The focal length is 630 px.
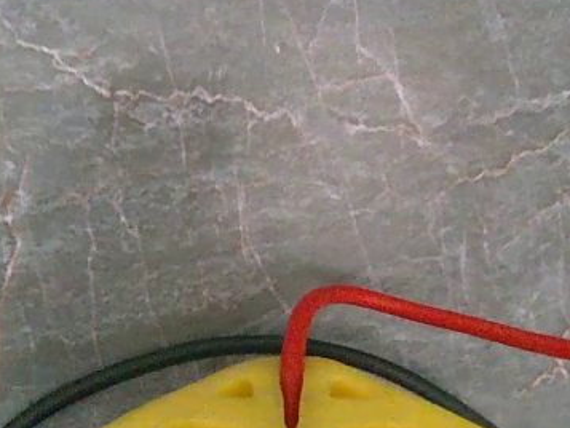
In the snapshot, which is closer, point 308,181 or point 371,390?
point 371,390

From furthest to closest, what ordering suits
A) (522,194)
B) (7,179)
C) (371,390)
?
(522,194) → (7,179) → (371,390)

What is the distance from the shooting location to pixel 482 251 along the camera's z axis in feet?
0.405

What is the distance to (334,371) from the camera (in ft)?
0.286

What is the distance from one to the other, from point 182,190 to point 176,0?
3.3cm

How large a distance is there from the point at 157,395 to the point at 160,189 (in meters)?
0.036

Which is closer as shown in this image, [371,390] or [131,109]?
[371,390]

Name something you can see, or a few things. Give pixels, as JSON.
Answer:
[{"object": "red strand", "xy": [500, 337]}]

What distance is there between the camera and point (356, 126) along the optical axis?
0.115 meters

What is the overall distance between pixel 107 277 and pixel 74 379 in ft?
0.060

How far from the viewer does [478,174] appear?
0.397 ft

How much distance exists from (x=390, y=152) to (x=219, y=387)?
0.182 feet

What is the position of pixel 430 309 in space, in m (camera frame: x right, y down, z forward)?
(0.027, 0.018, 0.119)

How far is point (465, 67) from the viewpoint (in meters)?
0.118

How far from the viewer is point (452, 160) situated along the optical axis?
0.120 metres

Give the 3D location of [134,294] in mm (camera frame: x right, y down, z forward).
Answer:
(-26, 14, 110)

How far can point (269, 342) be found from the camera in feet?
0.370

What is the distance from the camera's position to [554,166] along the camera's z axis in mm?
125
